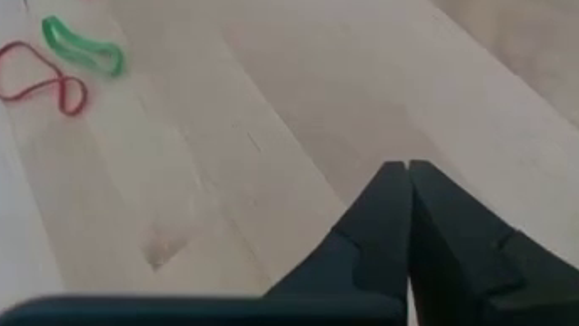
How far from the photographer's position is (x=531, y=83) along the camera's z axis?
0.221 metres

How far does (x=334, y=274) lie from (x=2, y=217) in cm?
32.1

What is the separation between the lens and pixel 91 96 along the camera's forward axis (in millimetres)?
339

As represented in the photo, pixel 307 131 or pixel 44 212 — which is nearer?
pixel 307 131

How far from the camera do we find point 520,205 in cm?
20.9

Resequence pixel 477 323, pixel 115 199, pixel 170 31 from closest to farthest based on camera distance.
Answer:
pixel 477 323 < pixel 115 199 < pixel 170 31

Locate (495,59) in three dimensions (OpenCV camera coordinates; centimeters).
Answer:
(9.2, -4.6, 23.2)

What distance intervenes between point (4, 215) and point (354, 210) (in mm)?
307

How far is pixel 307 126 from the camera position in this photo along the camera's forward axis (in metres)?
0.265

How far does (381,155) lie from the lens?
0.243 metres

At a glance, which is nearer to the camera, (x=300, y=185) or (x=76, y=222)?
(x=300, y=185)

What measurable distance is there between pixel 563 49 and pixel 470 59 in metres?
0.039

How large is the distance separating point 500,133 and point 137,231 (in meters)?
0.183

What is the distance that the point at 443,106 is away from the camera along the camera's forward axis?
0.236 m

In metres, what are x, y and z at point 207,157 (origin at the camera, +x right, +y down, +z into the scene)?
(-0.040, -0.004, 0.285)

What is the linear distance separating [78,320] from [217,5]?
0.300 metres

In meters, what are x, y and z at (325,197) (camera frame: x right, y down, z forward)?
(0.017, 0.015, 0.249)

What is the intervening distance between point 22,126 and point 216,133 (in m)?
0.146

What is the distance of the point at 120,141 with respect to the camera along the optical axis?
31.6cm

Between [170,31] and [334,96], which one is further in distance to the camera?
[170,31]

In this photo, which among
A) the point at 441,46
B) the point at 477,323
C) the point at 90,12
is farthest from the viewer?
the point at 90,12

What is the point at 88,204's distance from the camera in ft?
1.020

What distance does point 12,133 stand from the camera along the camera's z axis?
359 millimetres
